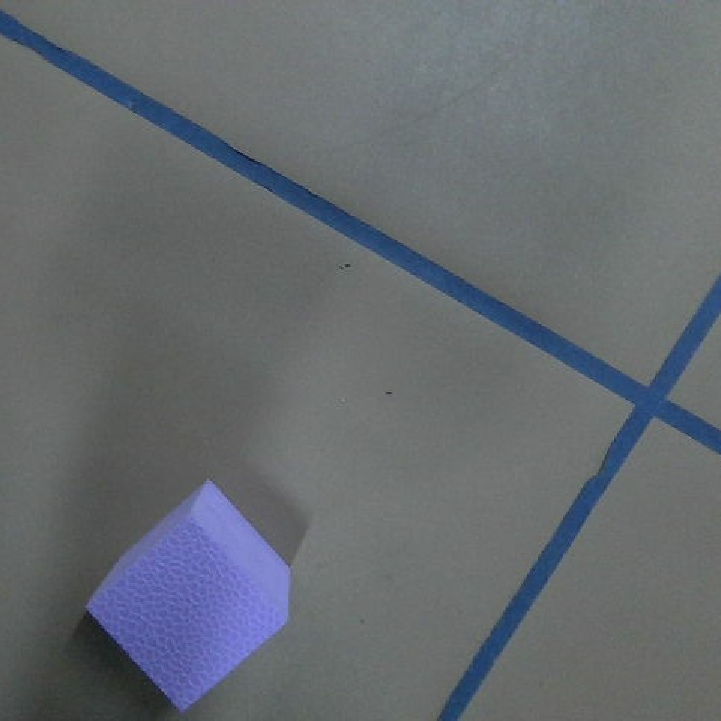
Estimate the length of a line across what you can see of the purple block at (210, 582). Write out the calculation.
Real size ≈ 7.7 cm
Opposite edges: (130, 655), (261, 538)
Size in the image = sqrt((261 - 130)^2 + (655 - 538)^2) = 176 px
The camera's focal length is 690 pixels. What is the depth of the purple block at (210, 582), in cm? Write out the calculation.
Distance = focal length * real size / size in the image = 690 * 7.7 / 176 = 30.2 cm
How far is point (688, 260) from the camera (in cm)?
32.3
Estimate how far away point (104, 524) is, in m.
0.34
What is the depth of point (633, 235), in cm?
32.4
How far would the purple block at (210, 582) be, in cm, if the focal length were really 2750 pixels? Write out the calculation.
Distance = focal length * real size / size in the image = 2750 * 7.7 / 176 = 120.3 cm
